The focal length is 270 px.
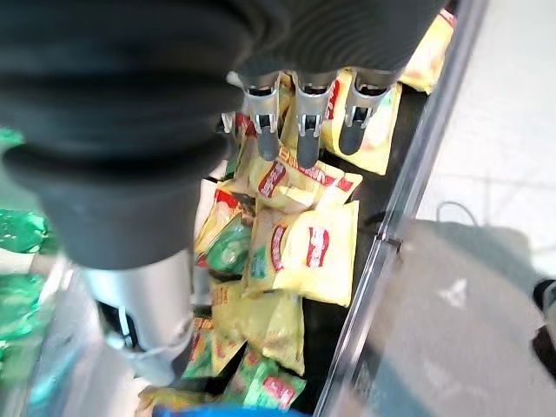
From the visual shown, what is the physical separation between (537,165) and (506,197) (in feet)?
0.278

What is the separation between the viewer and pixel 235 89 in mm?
62

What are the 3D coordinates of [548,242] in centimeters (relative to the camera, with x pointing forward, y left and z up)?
(51.8, -54.1, -4.0)

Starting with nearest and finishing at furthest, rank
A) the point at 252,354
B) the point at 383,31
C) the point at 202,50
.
1. the point at 202,50
2. the point at 383,31
3. the point at 252,354

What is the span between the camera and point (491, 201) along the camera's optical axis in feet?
1.814

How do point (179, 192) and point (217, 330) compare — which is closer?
point (179, 192)

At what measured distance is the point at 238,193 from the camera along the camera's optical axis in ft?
1.740

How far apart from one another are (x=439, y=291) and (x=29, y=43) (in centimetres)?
66.8

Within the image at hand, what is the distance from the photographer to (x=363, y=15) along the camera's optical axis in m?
0.071

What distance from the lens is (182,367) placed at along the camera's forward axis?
0.094 meters

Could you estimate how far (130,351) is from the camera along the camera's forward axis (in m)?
0.080

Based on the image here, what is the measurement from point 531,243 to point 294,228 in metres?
0.468

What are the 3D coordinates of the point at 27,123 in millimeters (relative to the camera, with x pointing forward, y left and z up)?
(46, 40, 17)

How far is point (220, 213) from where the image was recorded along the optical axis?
0.531 meters

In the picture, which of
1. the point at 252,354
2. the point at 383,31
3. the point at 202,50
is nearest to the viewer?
the point at 202,50

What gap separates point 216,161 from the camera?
0.065 metres

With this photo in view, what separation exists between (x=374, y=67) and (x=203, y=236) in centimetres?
47.0

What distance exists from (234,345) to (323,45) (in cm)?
48.2

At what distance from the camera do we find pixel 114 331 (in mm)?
75

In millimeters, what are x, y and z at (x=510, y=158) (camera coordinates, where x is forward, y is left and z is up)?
(550, -492, 127)

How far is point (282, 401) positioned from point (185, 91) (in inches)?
20.29

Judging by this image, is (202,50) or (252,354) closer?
(202,50)

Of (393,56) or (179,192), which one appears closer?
(179,192)
